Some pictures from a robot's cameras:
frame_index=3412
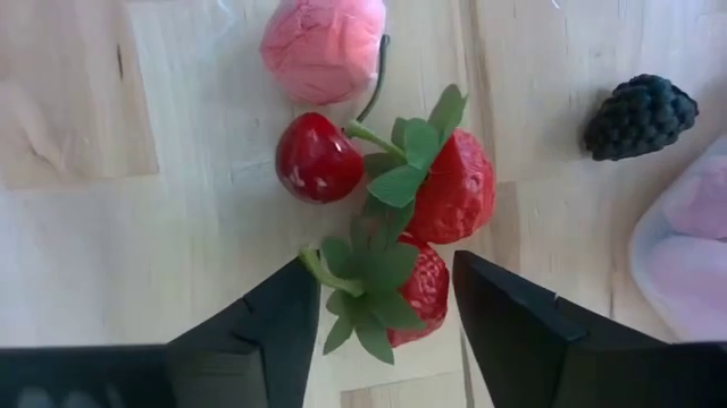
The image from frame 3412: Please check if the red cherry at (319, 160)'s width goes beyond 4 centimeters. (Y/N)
N
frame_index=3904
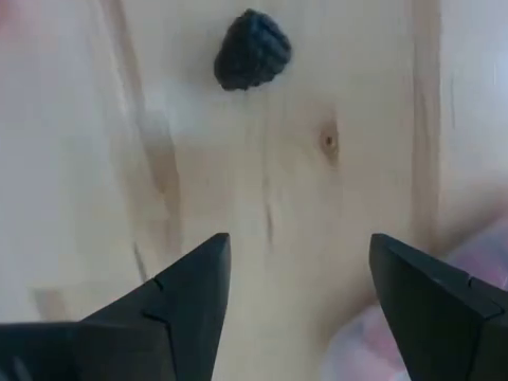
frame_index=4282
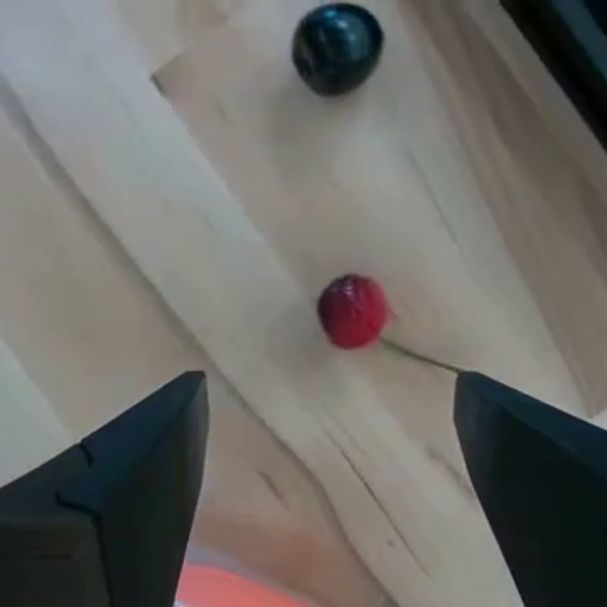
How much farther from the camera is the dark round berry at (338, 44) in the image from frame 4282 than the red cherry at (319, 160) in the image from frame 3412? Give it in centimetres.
5 centimeters
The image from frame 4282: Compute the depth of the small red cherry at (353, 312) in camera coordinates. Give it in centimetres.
15 centimeters
